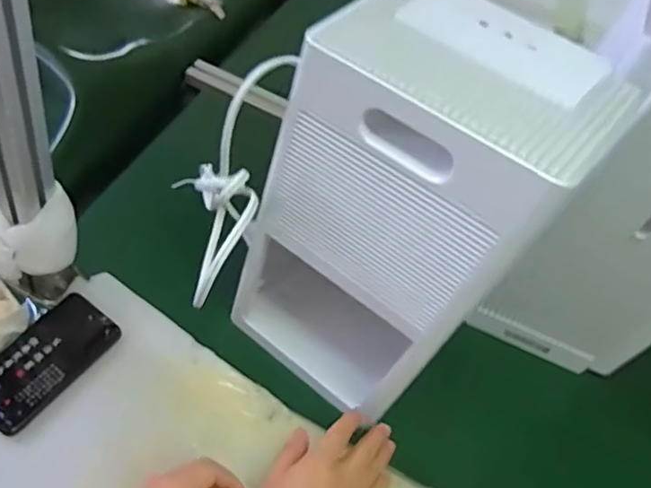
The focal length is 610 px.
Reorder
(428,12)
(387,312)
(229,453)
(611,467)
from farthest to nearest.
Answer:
(611,467) → (229,453) → (387,312) → (428,12)

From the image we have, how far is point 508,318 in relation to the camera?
733 millimetres

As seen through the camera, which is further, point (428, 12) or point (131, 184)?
point (131, 184)

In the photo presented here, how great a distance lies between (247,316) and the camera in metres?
0.65

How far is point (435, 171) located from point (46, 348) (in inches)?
15.74

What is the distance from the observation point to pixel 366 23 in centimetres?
44.7

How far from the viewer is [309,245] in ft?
1.75

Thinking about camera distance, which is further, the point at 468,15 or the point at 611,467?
the point at 611,467

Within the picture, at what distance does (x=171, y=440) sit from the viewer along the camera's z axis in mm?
563

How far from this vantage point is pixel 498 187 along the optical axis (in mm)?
408

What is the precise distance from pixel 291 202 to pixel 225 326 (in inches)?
11.49

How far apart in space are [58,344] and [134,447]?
0.425 ft

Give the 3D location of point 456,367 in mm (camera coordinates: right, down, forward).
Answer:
(196, 198, 1022)

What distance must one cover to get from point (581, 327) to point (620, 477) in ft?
1.59

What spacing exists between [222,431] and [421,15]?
1.304ft

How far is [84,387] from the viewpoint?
1.837ft

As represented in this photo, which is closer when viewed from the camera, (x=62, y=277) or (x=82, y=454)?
(x=82, y=454)

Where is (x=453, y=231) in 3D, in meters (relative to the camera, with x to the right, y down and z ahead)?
(0.081, -0.006, 0.447)

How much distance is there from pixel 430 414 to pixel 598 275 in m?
0.45

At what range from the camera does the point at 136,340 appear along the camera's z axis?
1.968ft

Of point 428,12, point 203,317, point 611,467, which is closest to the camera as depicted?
point 428,12

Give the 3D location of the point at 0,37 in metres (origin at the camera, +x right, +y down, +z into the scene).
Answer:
(-0.215, -0.139, 0.381)

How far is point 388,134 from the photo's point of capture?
1.429 ft
